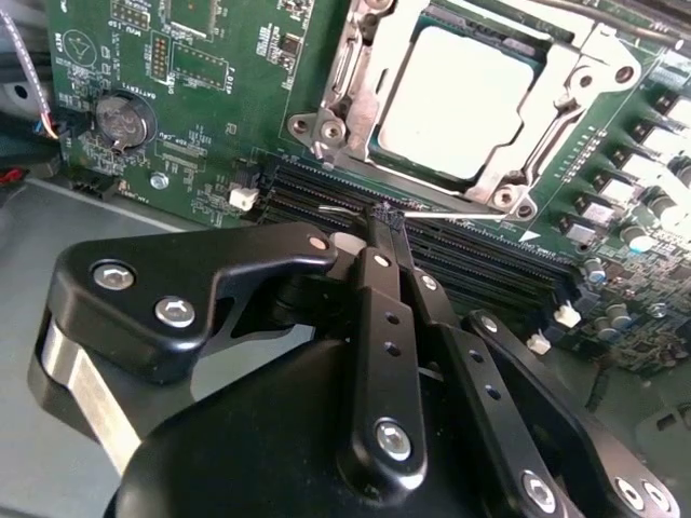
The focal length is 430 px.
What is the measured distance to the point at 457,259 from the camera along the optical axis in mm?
187

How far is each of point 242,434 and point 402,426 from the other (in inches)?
0.95

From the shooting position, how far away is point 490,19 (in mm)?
129

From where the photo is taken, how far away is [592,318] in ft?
0.660

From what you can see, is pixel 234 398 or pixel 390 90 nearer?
pixel 234 398

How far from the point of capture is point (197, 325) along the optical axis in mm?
72

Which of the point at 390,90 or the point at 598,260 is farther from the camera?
the point at 598,260

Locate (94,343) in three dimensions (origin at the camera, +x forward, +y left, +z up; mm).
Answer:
(69, 41, -14)

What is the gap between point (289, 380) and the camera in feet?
0.244

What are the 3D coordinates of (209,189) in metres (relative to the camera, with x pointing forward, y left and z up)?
(0.186, 0.059, 0.029)

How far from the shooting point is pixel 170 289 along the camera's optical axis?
0.076 meters

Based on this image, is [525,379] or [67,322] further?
[525,379]

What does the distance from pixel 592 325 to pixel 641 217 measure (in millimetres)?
62

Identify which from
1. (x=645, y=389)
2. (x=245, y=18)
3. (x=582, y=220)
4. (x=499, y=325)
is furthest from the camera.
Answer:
(x=645, y=389)

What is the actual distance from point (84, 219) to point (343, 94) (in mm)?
123

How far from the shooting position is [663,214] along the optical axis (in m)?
0.155

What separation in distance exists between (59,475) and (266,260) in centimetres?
8.3

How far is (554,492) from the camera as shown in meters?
0.066

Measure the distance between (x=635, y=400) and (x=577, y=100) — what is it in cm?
15.6

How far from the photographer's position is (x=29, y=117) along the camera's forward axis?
19.2cm

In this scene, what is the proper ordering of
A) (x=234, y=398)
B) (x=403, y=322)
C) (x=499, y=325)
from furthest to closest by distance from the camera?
1. (x=499, y=325)
2. (x=403, y=322)
3. (x=234, y=398)

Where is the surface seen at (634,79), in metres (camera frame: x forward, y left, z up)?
(0.135, -0.093, 0.057)

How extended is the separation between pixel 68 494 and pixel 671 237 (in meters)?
0.223
